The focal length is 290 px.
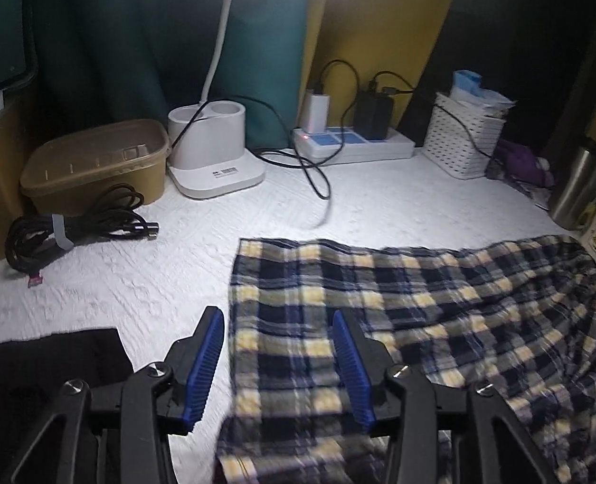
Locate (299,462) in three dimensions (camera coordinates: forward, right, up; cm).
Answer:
(11.3, 0.3, -10.8)

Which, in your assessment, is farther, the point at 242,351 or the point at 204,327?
the point at 242,351

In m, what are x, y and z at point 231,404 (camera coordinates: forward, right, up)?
(0.154, -0.039, -0.099)

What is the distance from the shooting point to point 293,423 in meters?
0.143

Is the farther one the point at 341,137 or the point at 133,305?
the point at 341,137

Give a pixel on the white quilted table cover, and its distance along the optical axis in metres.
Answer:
[137,269], 0.214 metres

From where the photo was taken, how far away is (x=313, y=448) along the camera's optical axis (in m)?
0.130

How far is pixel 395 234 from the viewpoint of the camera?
29.6 cm

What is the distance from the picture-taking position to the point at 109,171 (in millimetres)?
219

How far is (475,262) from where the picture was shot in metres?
0.264

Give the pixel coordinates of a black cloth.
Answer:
[20,377]

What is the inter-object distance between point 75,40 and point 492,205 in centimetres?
59.8

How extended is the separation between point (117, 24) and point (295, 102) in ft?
0.776

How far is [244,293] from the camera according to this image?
209 millimetres

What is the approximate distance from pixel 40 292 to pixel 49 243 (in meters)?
0.050

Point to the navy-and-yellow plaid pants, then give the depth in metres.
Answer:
(424,307), 0.223 metres

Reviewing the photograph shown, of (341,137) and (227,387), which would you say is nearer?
(227,387)

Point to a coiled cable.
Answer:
(67, 230)

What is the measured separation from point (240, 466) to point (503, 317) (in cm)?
24.7

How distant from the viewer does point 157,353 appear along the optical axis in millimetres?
168

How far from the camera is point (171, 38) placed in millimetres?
237
